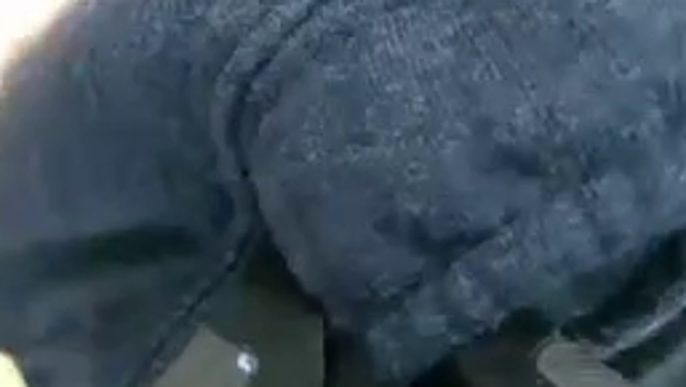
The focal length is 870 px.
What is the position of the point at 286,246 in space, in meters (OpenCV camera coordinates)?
(-0.006, 0.006, 0.099)

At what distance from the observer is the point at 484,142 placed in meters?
0.095

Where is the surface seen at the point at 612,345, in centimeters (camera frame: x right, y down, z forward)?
(3.0, 1.7, 10.1)

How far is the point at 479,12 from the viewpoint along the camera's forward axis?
0.328 ft

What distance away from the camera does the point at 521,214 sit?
0.093 meters

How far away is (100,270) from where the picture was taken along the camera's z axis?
13.8cm

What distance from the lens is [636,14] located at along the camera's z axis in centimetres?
9.9

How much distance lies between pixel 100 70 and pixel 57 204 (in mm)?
25

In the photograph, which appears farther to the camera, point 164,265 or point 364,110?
point 164,265

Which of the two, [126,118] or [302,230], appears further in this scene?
[126,118]

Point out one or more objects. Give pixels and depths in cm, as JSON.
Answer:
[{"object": "navy garment", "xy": [492, 86], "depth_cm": 9.7}]

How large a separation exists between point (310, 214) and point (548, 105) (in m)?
0.029

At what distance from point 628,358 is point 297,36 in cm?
5.4

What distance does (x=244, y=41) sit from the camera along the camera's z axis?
0.108 m

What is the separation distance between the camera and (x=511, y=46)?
0.098 metres

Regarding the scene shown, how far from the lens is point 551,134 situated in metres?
0.095

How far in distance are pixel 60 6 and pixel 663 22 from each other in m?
0.150
